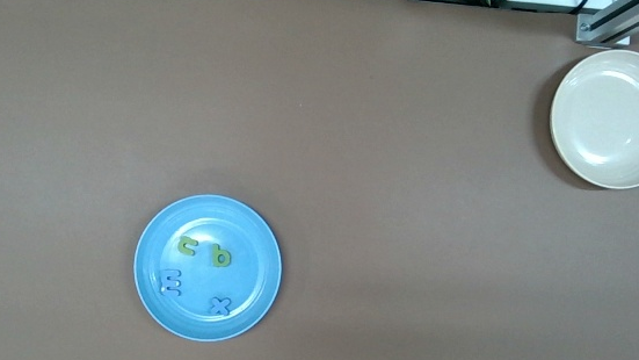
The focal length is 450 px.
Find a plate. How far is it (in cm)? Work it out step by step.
Position in the image: (596, 99)
Edges: (594, 55), (594, 184)
Apparent span = 184 - 55 = 129 px
True span ≈ 18.7 cm
Depth = focal length × true span / apparent span = 450 × 18.7 / 129 = 65.2 cm
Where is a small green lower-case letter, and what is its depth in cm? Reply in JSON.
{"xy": [219, 256], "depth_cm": 63.2}
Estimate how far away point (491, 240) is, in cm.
65.5
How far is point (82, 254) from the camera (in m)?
0.628
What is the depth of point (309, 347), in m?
0.642
